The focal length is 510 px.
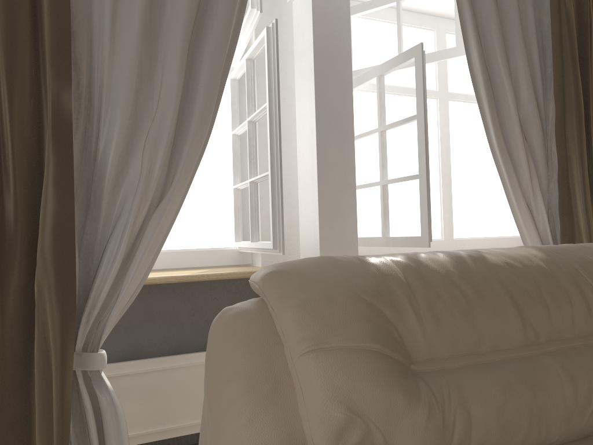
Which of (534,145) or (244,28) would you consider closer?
(244,28)

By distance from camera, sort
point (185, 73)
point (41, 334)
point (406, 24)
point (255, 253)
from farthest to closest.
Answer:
point (406, 24)
point (255, 253)
point (185, 73)
point (41, 334)

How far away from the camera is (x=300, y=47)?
242 centimetres

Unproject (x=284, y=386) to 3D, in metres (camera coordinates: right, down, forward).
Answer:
(-0.02, 0.33, 1.05)

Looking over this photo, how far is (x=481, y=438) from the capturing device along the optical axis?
103 cm

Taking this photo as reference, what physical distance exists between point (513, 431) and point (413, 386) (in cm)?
25

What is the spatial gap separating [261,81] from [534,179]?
1381mm

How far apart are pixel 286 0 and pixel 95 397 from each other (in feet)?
6.81

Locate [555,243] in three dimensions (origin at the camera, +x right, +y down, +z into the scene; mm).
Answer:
(1210, 96, 2404)

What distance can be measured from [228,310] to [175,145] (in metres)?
0.70

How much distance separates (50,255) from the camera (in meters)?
1.44

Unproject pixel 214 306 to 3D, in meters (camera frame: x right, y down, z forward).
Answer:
(-0.39, 0.40, 2.44)

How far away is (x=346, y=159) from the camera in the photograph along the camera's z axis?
235 cm

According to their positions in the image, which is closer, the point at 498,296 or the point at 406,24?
the point at 498,296

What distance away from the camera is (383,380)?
983 millimetres

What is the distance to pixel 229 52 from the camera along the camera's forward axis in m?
1.77

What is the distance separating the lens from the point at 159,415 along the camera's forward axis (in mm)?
2207

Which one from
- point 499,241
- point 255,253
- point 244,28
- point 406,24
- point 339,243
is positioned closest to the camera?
point 244,28

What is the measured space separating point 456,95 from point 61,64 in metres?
2.50

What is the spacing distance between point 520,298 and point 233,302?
1.50 meters

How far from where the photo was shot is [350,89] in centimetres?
237

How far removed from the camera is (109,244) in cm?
157

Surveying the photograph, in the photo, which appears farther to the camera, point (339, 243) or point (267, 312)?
point (339, 243)
